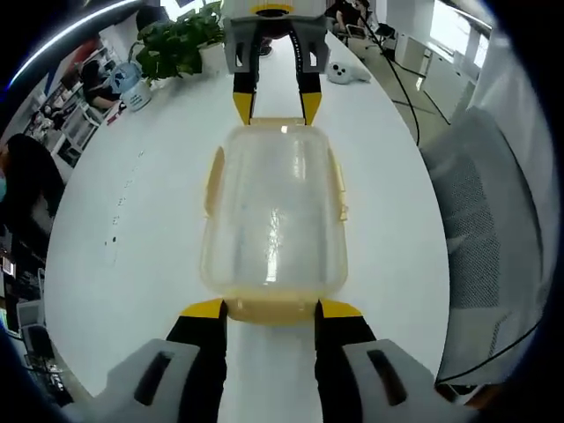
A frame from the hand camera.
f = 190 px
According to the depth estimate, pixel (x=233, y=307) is 10.5 centimeters from the camera.
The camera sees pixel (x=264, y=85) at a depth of 38.8 centimeters.
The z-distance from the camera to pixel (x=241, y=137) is 20.7 centimeters.
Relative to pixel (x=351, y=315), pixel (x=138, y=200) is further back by 20.0 centimeters.
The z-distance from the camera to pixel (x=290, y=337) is 18.3 centimeters.
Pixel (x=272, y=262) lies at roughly 16.6 centimeters from the camera.
